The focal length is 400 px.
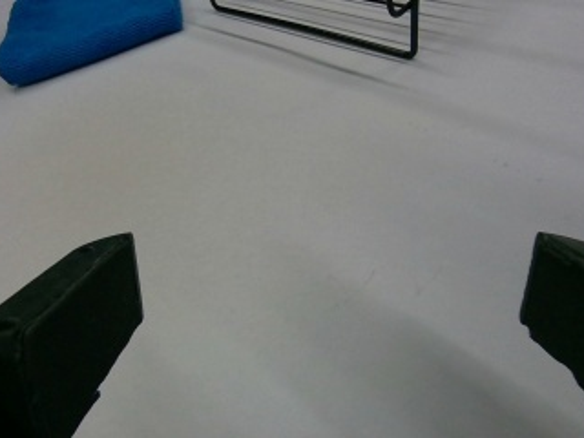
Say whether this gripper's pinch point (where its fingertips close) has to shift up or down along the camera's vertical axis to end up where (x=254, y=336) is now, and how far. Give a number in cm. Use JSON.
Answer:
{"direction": "down", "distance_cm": 3.8}

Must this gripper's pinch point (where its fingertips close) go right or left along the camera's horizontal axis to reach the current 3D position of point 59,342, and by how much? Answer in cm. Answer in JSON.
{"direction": "left", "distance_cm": 4.7}

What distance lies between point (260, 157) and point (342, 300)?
0.095 metres

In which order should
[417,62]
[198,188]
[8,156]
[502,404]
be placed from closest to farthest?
1. [502,404]
2. [198,188]
3. [417,62]
4. [8,156]

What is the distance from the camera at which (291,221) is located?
18.2cm

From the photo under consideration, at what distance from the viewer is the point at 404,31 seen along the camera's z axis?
0.852 feet

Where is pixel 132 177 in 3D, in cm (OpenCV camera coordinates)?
(-9.1, -2.3, 22.6)

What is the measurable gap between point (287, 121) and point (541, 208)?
5.29 inches

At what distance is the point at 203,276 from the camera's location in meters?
0.173

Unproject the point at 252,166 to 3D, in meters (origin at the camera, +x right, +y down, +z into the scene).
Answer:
(-0.021, -0.028, 0.210)

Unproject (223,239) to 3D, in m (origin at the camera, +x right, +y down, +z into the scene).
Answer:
(-0.032, 0.010, 0.184)

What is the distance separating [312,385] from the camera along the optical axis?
0.444 ft

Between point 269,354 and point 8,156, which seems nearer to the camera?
point 269,354

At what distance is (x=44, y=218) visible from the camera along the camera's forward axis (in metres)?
0.221

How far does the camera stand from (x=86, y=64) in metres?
0.333

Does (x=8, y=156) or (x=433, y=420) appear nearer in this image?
(x=433, y=420)

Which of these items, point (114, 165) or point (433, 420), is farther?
point (114, 165)

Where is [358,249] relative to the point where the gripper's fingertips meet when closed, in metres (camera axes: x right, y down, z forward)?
(0.019, 0.006, 0.053)

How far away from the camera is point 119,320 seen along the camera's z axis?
8.2cm

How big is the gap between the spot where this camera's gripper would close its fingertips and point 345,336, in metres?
0.049

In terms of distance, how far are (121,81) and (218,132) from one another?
12.1cm

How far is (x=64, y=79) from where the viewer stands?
326mm

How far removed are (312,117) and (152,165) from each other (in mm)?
96

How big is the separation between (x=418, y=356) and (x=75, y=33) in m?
0.357

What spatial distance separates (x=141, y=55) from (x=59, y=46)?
0.067 meters

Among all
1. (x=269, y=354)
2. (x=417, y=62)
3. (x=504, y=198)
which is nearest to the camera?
(x=269, y=354)

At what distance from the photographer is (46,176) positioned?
24.5 centimetres
